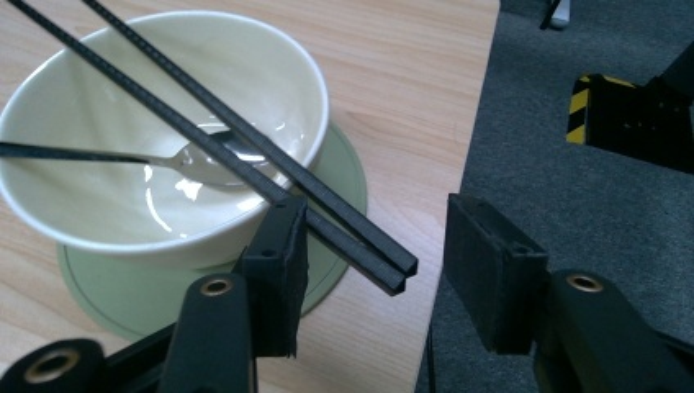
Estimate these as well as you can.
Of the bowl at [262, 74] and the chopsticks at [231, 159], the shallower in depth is the chopsticks.
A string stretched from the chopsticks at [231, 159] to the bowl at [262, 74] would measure 3.2 in.
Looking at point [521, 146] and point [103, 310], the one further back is point [521, 146].
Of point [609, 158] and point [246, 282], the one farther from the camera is point [609, 158].
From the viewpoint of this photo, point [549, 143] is 43.0 in away.
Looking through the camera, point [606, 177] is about 40.9 in away.
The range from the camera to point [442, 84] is 10.0 in.
